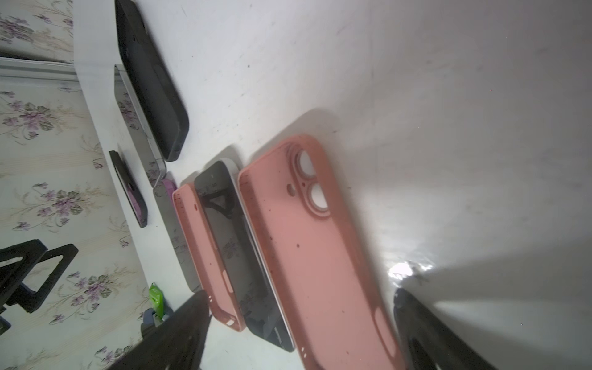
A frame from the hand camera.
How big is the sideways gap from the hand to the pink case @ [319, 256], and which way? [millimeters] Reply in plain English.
It comes to 12 millimeters to the right.
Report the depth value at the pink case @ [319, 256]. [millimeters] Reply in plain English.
Roughly 122 millimeters from the viewpoint.
